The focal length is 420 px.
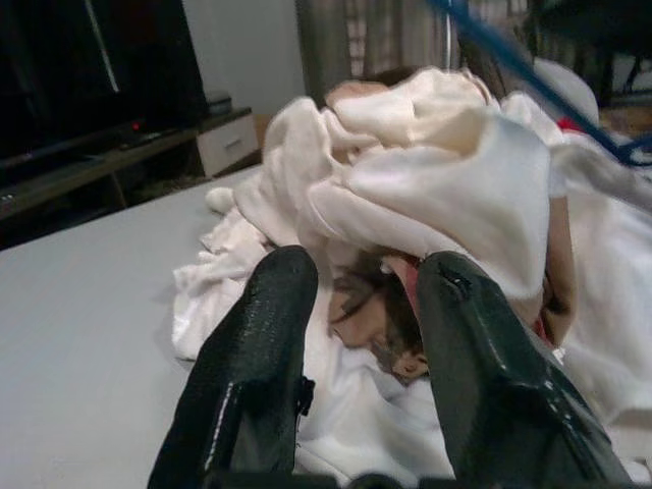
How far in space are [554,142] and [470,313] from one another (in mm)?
200

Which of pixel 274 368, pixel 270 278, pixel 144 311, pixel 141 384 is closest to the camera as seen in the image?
pixel 274 368

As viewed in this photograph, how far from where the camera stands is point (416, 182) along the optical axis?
0.590 ft

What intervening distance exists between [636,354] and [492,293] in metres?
0.12

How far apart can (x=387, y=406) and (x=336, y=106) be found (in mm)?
288

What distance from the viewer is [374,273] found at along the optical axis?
0.704 feet

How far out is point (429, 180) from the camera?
0.18 metres

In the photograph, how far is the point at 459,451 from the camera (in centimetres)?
7.1

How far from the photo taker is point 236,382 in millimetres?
60

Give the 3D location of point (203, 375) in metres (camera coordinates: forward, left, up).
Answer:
(0.063, 0.019, -0.020)

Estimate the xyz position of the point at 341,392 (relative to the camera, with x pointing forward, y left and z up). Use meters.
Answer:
(0.204, -0.007, -0.074)

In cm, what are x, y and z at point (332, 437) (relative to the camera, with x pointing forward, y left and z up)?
(19.4, -0.2, -9.2)

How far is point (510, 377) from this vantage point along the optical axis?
2.38 inches

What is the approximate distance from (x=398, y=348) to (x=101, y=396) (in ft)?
0.62

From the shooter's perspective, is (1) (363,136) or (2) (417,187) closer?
(2) (417,187)

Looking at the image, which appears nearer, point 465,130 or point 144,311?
point 465,130

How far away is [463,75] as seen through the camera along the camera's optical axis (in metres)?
0.37

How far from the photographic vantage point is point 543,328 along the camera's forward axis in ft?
0.57

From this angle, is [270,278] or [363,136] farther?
[363,136]

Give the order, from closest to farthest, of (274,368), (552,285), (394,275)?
(274,368) → (552,285) → (394,275)

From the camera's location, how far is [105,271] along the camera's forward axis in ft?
1.42

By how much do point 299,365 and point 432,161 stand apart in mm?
138

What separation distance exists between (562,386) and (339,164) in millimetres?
270
